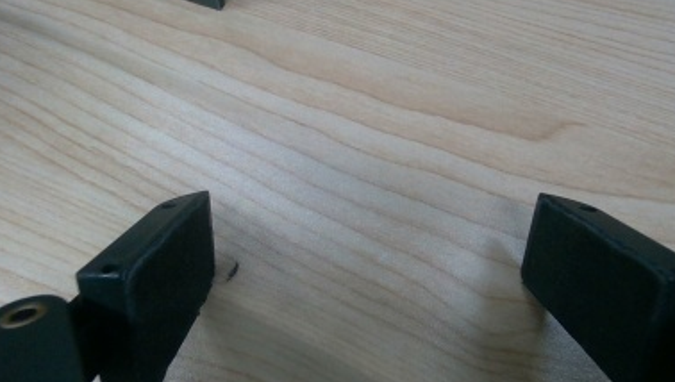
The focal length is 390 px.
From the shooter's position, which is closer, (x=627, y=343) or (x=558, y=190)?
(x=627, y=343)

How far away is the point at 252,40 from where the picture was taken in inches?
5.60

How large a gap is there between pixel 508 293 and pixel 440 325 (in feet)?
0.066

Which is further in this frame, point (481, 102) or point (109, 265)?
point (481, 102)

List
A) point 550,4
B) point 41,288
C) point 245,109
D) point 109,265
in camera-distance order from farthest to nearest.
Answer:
point 550,4 > point 245,109 > point 41,288 > point 109,265

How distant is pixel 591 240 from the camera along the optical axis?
7.1 centimetres

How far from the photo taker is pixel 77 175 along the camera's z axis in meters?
0.114

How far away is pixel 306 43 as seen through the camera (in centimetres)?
14.1

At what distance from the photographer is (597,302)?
70mm

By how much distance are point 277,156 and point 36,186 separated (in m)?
0.072

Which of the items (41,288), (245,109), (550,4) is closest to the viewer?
(41,288)

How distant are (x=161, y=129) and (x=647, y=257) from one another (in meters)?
0.125

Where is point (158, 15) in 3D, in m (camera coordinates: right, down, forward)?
(-0.069, -0.068, 0.148)

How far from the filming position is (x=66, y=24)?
0.479ft

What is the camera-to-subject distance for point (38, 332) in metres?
0.054

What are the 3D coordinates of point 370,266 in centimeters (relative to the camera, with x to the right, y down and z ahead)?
(0.9, 2.0, 10.2)

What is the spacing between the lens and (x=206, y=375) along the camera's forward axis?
0.089 meters

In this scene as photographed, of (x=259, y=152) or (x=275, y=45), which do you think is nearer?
(x=259, y=152)

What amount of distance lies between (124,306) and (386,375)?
2.35 inches

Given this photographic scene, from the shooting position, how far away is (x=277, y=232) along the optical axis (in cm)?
10.6

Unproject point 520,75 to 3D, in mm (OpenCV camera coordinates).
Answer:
(63, -40, 135)

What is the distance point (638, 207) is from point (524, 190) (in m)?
0.032
